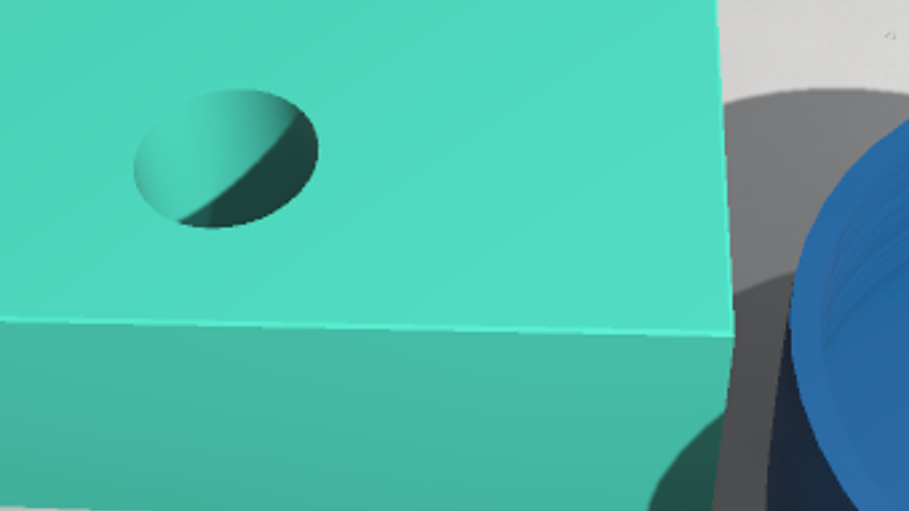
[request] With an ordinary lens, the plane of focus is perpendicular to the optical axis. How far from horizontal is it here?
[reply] Around 39°.
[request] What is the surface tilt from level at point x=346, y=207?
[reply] Around 0°.
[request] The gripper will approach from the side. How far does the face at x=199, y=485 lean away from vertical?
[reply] Around 0°.
